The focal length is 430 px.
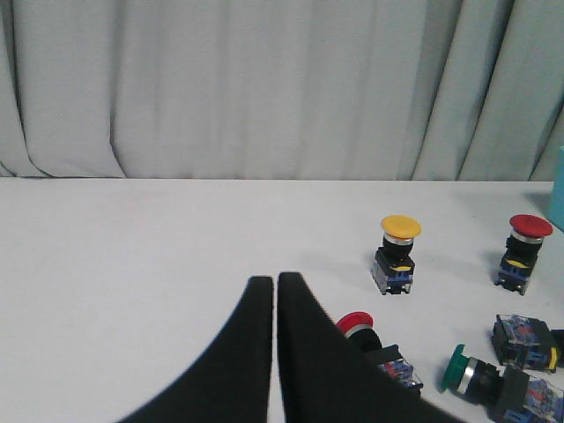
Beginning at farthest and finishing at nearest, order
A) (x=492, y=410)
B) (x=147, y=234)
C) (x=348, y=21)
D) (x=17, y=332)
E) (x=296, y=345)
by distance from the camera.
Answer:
(x=348, y=21)
(x=147, y=234)
(x=17, y=332)
(x=492, y=410)
(x=296, y=345)

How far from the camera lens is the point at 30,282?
44.2cm

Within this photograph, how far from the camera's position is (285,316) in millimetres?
93

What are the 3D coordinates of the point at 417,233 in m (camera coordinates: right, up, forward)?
(0.131, -0.040, 0.423)

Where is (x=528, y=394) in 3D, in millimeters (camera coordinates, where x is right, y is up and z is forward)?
(175, -144, 309)

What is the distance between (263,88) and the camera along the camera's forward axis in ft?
2.013

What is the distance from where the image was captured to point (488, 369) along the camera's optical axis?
32.6cm

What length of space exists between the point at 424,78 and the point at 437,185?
6.76 inches

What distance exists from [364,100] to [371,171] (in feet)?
0.400

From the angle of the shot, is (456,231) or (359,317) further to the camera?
(456,231)

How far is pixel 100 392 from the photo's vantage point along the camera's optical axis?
1.089ft

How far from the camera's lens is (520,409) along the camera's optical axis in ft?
1.002

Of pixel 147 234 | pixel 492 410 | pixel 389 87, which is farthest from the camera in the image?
pixel 389 87

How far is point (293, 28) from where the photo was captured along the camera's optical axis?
1.896 ft

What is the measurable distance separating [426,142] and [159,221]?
1.388ft

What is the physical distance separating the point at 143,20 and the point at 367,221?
39.0 cm

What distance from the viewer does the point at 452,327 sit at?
1.346ft

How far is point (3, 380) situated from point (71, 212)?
26.6 centimetres

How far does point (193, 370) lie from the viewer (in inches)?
2.82

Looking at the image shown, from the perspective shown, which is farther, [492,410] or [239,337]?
[492,410]

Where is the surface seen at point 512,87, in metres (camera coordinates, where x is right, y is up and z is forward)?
(0.335, 0.152, 0.635)

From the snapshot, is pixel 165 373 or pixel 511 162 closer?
pixel 165 373

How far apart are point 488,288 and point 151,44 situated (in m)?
0.502
